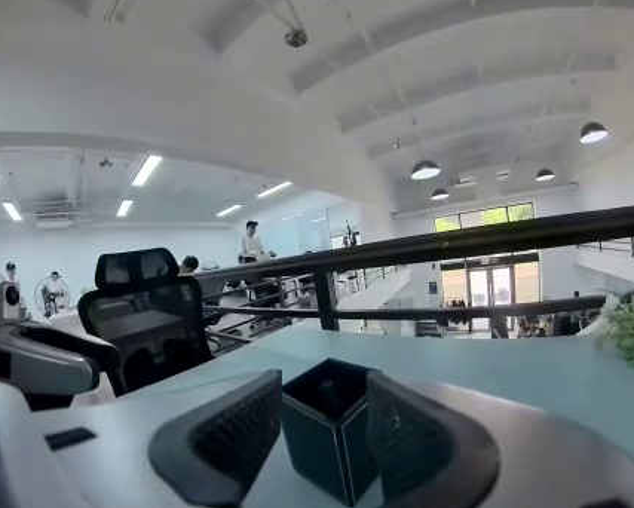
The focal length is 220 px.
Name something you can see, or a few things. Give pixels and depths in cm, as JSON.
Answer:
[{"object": "pen holder", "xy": [333, 430], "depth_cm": 15.0}]

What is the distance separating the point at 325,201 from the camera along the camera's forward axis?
5394 millimetres

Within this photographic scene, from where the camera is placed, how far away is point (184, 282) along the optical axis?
96.5 cm

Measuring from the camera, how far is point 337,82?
327.1 centimetres

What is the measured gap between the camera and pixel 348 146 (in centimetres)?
484.3

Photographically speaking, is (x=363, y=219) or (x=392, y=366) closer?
(x=392, y=366)

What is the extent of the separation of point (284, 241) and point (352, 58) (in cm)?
419.8

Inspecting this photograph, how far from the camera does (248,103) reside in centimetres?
265.3

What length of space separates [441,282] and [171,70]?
7.862 meters

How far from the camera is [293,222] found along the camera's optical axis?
5635mm

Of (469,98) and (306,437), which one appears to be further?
(469,98)

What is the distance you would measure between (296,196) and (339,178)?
5.144ft

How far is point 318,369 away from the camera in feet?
0.804

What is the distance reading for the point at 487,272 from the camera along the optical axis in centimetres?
572.3

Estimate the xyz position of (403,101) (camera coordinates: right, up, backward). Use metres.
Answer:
(1.647, 2.948, -3.696)

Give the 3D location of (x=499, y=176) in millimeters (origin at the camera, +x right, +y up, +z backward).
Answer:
(4926, 2144, -4890)

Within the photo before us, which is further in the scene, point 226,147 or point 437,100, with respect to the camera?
point 437,100

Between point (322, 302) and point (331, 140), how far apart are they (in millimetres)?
4314
